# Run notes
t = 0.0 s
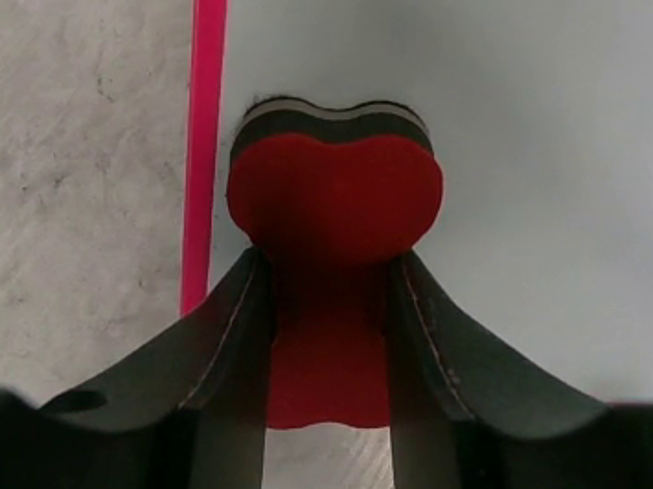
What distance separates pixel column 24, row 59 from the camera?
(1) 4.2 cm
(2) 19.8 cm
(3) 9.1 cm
2
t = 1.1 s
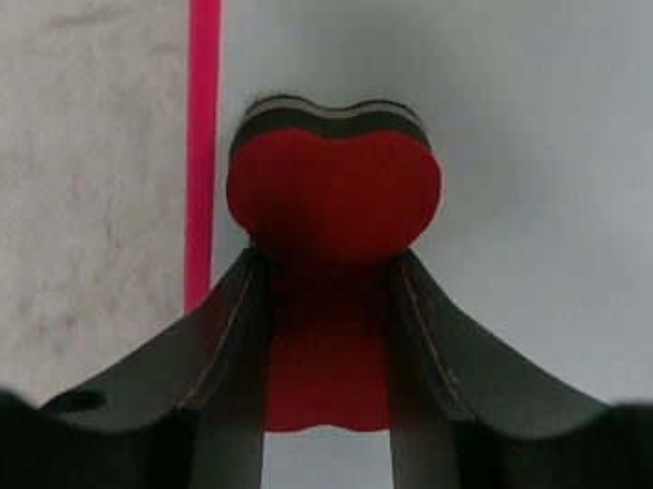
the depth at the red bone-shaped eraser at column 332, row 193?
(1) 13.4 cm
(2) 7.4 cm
1
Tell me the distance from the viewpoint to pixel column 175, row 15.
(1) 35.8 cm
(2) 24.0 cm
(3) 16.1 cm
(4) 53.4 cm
2
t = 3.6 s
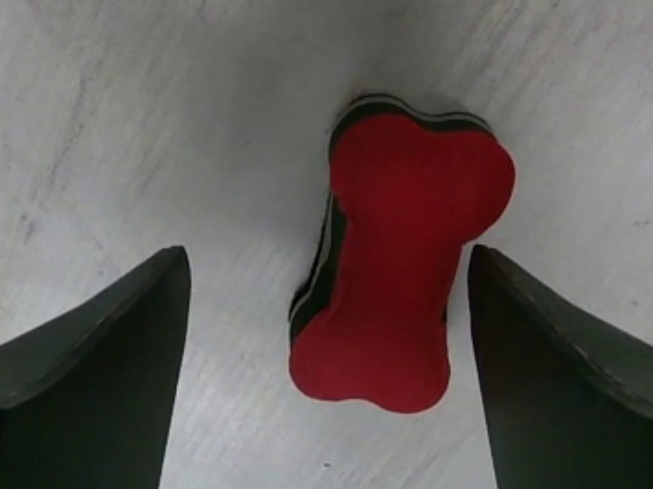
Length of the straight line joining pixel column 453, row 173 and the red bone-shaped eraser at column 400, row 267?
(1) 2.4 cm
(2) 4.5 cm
1
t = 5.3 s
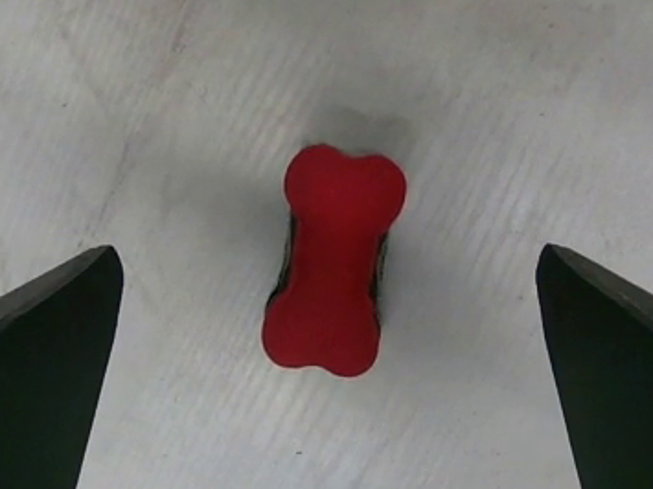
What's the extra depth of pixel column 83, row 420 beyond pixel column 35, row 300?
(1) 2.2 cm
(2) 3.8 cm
1
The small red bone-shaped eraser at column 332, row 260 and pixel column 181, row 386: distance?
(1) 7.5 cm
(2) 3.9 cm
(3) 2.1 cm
1
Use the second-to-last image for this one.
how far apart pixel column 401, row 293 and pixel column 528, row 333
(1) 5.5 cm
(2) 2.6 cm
1
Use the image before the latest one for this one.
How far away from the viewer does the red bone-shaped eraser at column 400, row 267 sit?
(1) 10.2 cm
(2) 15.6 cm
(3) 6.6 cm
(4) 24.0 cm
2
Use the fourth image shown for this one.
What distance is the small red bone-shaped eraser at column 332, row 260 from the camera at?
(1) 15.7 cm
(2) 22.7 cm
2
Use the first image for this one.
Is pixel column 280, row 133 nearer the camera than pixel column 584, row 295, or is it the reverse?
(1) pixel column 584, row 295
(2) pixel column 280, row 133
2
